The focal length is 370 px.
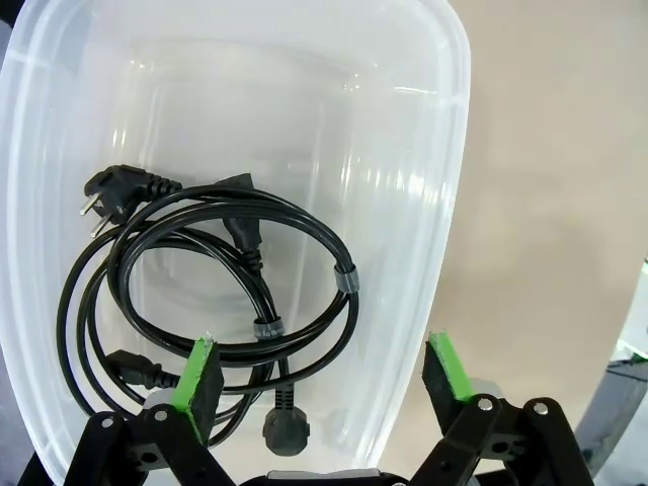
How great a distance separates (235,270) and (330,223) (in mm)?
76

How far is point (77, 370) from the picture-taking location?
21.7 cm

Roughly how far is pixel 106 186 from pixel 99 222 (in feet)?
0.084

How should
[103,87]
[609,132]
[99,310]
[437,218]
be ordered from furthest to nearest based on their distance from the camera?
[609,132] → [99,310] → [103,87] → [437,218]

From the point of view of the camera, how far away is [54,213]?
0.560 ft

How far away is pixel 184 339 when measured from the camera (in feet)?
0.692

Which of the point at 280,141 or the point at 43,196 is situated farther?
the point at 280,141

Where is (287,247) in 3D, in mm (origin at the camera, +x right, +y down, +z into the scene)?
(-25, -2, 255)

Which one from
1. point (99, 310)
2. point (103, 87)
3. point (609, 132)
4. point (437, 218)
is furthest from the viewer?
point (609, 132)

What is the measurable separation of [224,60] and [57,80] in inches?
4.33

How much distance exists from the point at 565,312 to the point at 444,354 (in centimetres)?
28.9

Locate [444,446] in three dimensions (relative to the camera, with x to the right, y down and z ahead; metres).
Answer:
(0.030, 0.048, 0.078)

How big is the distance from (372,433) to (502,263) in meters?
0.190

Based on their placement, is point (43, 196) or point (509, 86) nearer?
point (43, 196)

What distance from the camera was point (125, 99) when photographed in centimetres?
20.5

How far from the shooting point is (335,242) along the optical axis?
205mm

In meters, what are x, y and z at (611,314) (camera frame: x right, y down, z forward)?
(0.340, 0.076, 0.335)

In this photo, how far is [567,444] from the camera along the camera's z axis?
7.2 cm

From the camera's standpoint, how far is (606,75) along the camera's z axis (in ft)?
0.851

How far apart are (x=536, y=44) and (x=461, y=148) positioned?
0.209 meters

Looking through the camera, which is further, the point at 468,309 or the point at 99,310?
the point at 468,309

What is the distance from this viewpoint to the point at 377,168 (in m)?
0.228

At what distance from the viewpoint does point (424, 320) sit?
0.165 meters
